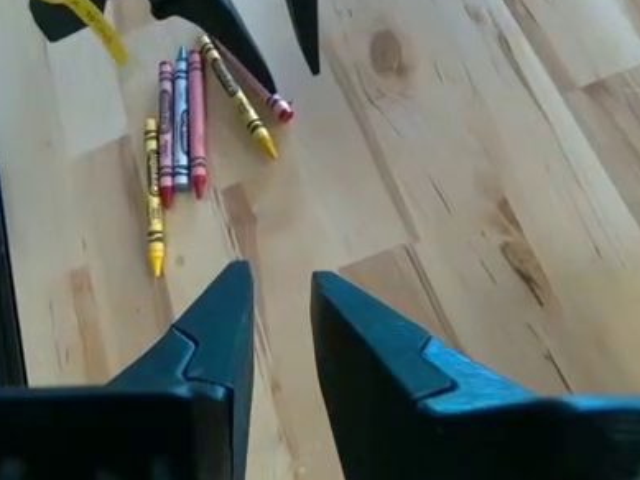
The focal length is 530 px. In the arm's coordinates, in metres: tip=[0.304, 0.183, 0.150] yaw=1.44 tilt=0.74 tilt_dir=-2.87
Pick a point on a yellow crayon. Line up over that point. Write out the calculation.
Yellow crayon: pixel (227, 83)
Spot straight below the gripper: (377, 335)
Gap right in the picture ≈ -0.073 m
Gap up in the picture ≈ 0.141 m
Picture right, in the arm's axes = (cos(yaw), sin(yaw)) = (cos(1.44), sin(1.44)) = (0.130, 0.991)
Picture up, in the arm's axes = (-sin(yaw), cos(yaw)) = (-0.991, 0.130)
Move = gap right × picture right + gap up × picture up = -0.073 × (0.130, 0.991) + 0.141 × (-0.991, 0.130) = (-0.149, -0.054) m
Target = tip + move = (0.304, 0.183) + (-0.149, -0.054) = (0.155, 0.129) m
Length of the move = √((-0.149)² + (-0.054)²) = 0.158 m
Lined up before the move (within 0.02 m)? 0.158 ≥ 0.02, so no
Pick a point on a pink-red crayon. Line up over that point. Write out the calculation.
Pink-red crayon: pixel (198, 145)
Spot straight below the gripper: (377, 335)
Gap right in the picture ≈ -0.090 m
Gap up in the picture ≈ 0.104 m
Picture right, in the arm's axes = (cos(yaw), sin(yaw)) = (cos(1.44), sin(1.44)) = (0.130, 0.991)
Picture up, in the arm's axes = (-sin(yaw), cos(yaw)) = (-0.991, 0.130)
Move = gap right × picture right + gap up × picture up = -0.090 × (0.130, 0.991) + 0.104 × (-0.991, 0.130) = (-0.115, -0.076) m
Target = tip + move = (0.304, 0.183) + (-0.115, -0.076) = (0.189, 0.107) m
Length of the move = √((-0.115)² + (-0.076)²) = 0.138 m
Lined up before the move (within 0.02 m)? 0.138 ≥ 0.02, so no
